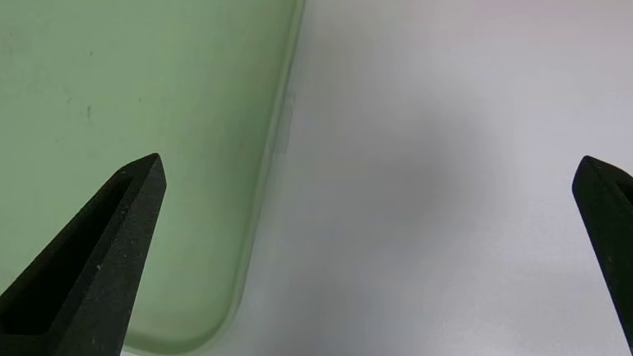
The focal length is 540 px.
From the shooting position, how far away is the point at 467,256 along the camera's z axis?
24.9cm

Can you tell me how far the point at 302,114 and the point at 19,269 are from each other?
0.572 ft

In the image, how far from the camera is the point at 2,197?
0.965 feet

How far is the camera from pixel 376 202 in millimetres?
260

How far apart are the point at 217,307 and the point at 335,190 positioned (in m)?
0.083

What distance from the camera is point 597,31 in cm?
25.6

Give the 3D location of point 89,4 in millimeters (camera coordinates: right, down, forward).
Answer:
(-128, -98, 304)

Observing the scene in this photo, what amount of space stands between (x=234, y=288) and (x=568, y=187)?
166 mm

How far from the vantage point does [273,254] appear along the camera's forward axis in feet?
0.869

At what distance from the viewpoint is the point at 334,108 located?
272 mm

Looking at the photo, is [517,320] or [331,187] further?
[331,187]

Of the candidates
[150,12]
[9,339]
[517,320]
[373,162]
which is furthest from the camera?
[150,12]

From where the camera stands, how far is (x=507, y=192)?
9.87 inches

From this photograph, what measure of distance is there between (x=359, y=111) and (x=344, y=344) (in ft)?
0.375

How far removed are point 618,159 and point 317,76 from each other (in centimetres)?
14.9

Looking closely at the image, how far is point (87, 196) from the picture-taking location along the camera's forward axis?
0.285m

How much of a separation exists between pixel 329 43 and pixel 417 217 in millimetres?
100

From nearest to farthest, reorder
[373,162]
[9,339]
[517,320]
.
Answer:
[9,339] → [517,320] → [373,162]

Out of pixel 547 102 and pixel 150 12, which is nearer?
pixel 547 102

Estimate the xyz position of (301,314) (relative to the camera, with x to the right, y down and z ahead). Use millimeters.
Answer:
(-7, 67, 258)

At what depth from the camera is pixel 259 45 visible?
282 millimetres

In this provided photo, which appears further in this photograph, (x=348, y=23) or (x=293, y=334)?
(x=348, y=23)

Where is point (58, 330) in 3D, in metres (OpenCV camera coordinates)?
(-0.035, 0.021, 0.072)
